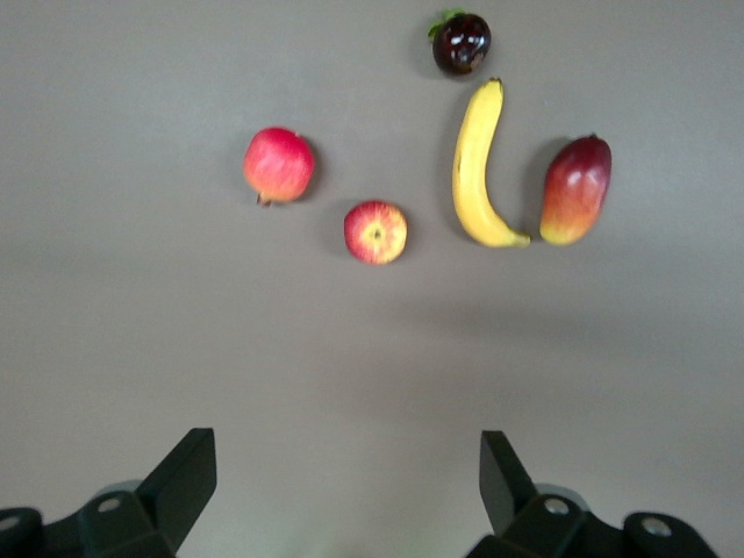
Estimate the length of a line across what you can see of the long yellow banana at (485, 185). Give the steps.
True span ≈ 16.5 cm
Endpoints: (470, 101), (496, 246)
Apparent span = √((496 - 470)² + (246 - 101)²) = 147 px
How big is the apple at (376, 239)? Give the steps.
True span ≈ 7.0 cm
Endpoints: (376, 200), (376, 264)
Apparent span = 264 - 200 = 64 px
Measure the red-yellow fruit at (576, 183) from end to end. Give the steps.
True span ≈ 12.0 cm
Endpoints: (561, 244), (588, 136)
Apparent span = √((588 - 561)² + (244 - 136)²) = 111 px
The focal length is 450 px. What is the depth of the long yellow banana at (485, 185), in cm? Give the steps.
Depth = focal length × true span / apparent span = 450 × 16.5 / 147 = 50.5 cm
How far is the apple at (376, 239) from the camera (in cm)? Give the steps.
Depth = focal length × true span / apparent span = 450 × 7.0 / 64 = 49.2 cm
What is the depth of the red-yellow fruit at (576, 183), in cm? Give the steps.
Depth = focal length × true span / apparent span = 450 × 12.0 / 111 = 48.6 cm
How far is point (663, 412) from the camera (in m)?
0.60
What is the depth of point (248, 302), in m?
0.58
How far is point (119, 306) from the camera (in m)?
0.59
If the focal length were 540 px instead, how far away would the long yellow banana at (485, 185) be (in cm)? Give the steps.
Depth = focal length × true span / apparent span = 540 × 16.5 / 147 = 60.6 cm
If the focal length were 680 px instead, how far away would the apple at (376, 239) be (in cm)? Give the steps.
Depth = focal length × true span / apparent span = 680 × 7.0 / 64 = 74.4 cm
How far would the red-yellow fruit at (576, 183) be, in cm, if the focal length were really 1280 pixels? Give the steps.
Depth = focal length × true span / apparent span = 1280 × 12.0 / 111 = 138.4 cm
